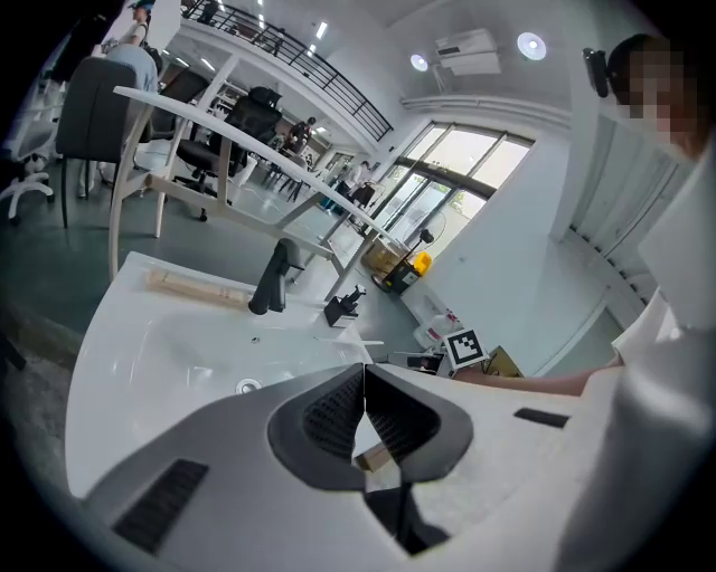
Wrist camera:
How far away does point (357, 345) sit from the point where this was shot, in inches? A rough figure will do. About 19in.
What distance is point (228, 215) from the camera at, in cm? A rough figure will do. About 59cm.
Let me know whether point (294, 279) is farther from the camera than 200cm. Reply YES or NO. NO.
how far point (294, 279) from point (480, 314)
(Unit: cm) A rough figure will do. About 241cm.
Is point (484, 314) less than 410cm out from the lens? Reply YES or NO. YES.
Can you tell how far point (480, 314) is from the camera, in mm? About 2075mm.
